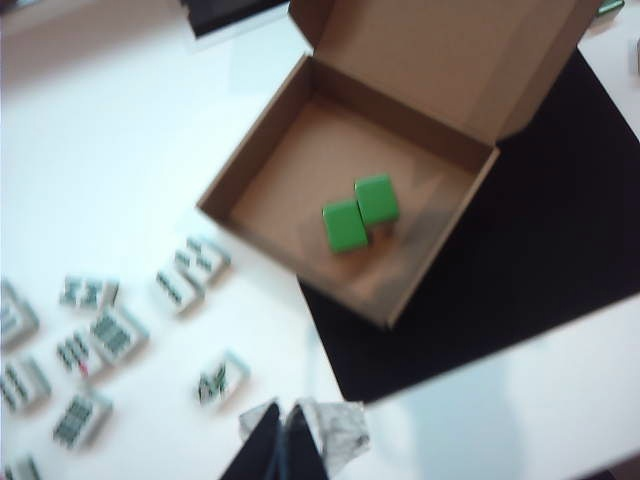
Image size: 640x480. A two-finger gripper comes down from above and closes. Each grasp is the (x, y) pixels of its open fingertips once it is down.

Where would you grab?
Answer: [[201, 361], [240, 404]]

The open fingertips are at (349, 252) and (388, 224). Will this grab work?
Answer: No

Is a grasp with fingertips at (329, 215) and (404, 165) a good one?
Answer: No

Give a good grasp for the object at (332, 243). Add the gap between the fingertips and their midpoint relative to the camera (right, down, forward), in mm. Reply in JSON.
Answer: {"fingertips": [[340, 199], [383, 249]], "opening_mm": 64, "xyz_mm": [31, -16, 429]}

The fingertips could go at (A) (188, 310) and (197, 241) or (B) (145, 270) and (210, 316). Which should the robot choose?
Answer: B

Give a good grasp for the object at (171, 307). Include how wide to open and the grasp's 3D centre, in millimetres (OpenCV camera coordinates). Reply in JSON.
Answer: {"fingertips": [[168, 254], [217, 297]], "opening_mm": 68, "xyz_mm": [-132, 33, 443]}

